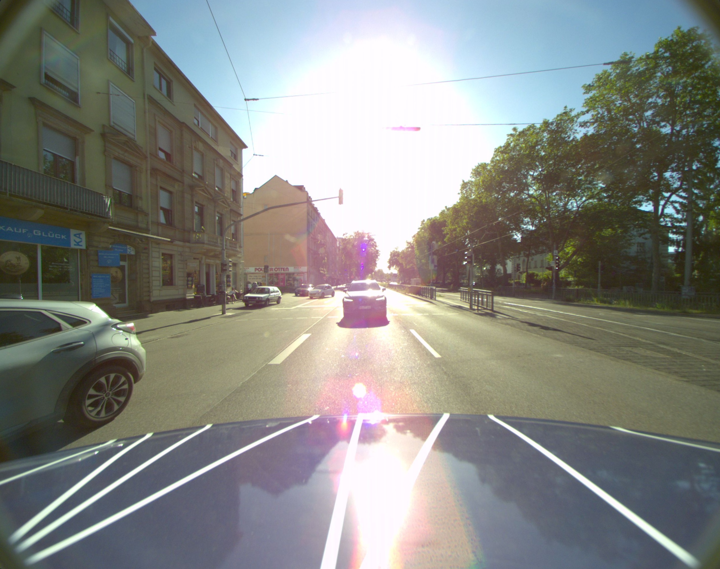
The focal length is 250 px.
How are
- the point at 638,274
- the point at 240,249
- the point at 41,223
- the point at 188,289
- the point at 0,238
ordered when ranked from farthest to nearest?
the point at 638,274 → the point at 240,249 → the point at 188,289 → the point at 41,223 → the point at 0,238

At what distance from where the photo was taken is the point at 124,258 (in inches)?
492

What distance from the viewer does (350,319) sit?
11436 mm

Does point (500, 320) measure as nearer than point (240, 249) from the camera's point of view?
Yes

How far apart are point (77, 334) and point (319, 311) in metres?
12.5

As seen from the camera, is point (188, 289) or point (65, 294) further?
point (188, 289)

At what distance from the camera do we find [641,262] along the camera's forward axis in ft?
129

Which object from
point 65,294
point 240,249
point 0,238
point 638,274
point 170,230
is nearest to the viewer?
point 0,238

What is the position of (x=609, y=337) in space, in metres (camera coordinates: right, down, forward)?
(6.75, 1.37, 6.90)

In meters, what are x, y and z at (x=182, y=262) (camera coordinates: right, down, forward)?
(-10.90, -1.47, 15.38)

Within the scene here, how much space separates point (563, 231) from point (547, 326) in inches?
1078

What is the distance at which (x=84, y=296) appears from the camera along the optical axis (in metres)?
10.2

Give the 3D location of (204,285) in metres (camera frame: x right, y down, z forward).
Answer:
(-10.89, -0.10, 17.58)

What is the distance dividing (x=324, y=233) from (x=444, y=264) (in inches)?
1331

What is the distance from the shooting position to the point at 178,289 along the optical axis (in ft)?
49.6

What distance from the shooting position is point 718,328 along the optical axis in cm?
820

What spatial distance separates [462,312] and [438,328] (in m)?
4.40

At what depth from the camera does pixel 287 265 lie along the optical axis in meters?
49.7

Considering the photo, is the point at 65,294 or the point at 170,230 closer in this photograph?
the point at 65,294

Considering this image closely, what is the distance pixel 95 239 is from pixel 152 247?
2.80 m

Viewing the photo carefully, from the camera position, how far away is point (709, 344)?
621 centimetres

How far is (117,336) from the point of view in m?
3.32

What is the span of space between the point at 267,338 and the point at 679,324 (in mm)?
14362
